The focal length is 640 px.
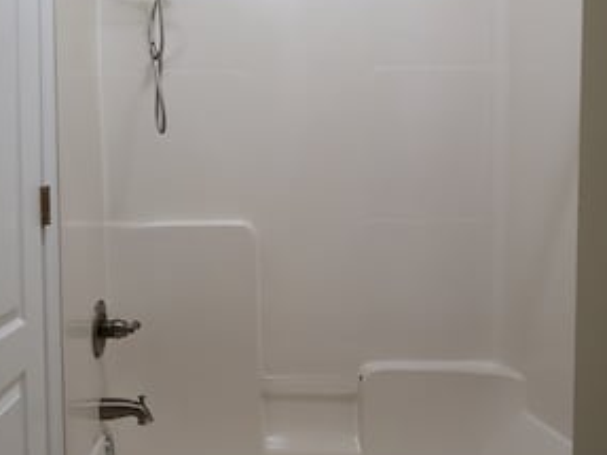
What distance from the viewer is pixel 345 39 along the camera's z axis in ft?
7.14

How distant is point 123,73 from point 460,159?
1158 millimetres

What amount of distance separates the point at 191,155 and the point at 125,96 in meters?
0.29

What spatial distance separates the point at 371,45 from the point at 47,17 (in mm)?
1145

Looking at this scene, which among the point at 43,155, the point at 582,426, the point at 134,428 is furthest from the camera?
the point at 134,428

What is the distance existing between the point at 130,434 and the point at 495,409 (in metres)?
1.18

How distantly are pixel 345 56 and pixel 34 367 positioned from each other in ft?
4.70

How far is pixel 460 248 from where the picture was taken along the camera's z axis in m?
2.26

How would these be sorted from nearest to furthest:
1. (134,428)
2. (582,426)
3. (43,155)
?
(582,426) < (43,155) < (134,428)

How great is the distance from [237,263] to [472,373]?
85cm

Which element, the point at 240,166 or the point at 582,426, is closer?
the point at 582,426

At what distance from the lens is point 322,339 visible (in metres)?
2.24

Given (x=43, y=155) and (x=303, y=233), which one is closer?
(x=43, y=155)

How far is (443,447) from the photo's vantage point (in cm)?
219

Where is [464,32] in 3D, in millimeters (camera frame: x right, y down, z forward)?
(509, -638, 2203)

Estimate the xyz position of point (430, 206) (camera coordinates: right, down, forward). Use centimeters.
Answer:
(41, -7, 225)

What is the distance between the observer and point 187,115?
6.97ft

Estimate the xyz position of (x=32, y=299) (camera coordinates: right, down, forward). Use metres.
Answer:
(-0.56, 0.15, 1.26)

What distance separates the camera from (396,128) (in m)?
2.21

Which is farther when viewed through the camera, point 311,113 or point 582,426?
point 311,113

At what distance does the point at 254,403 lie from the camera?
7.08ft

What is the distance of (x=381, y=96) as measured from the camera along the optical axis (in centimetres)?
220

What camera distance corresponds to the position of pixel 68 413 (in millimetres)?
1491
